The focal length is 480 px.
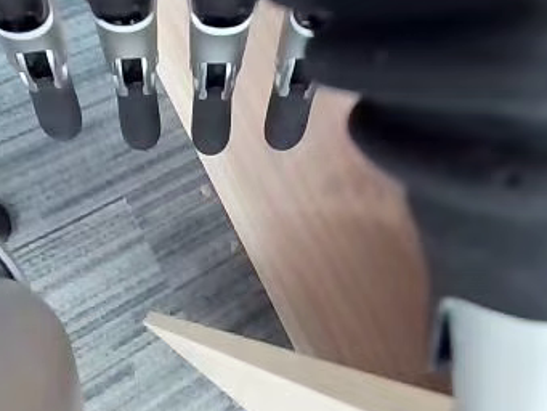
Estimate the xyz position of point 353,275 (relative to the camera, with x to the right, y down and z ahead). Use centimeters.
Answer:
(10.4, 9.3, 66.3)

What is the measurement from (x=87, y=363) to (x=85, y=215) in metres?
0.177

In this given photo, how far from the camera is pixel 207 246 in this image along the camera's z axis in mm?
634

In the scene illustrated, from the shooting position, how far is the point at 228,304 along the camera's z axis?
638 mm

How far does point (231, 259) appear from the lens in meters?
0.649

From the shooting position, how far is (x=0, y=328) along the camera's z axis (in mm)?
164

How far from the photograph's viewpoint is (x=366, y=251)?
67.8 cm

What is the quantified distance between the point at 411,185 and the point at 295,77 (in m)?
0.091

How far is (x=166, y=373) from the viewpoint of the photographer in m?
0.586

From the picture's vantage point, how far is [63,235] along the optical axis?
0.545 meters

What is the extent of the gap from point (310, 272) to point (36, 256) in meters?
0.340

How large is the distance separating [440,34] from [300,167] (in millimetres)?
598

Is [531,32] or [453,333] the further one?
[453,333]

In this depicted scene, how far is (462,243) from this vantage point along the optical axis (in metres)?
0.054

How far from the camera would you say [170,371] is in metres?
0.590

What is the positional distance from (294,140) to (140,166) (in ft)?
1.559

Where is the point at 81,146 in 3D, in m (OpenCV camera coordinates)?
(-0.235, -0.072, 0.568)

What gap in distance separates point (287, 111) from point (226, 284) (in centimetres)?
51.2

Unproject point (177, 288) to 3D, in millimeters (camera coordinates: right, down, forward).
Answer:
(-123, 106, 606)
